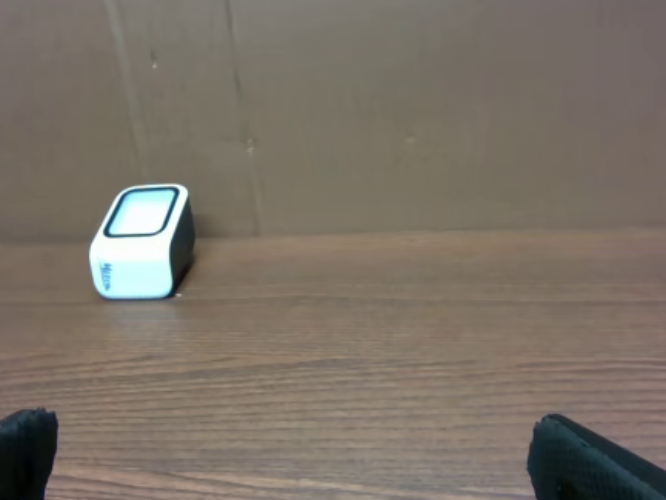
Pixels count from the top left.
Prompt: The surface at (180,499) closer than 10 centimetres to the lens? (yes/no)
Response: No

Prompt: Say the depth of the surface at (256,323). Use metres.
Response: 0.461

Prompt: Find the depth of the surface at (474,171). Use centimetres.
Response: 58.8

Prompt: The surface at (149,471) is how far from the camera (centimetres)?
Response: 31.2

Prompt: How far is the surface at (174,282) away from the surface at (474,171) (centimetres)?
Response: 35.9

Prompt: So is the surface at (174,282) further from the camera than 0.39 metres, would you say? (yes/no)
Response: Yes

